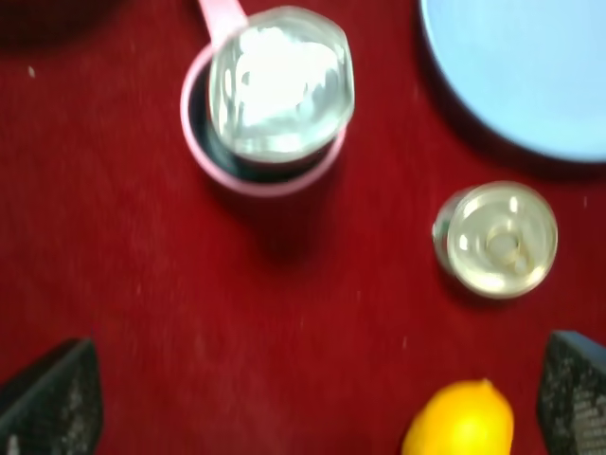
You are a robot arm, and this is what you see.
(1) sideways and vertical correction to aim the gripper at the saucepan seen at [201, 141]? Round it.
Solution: Shift it 6 centimeters to the left and 0 centimeters up.
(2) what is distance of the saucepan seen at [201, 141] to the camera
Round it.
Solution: Approximately 29 centimeters.
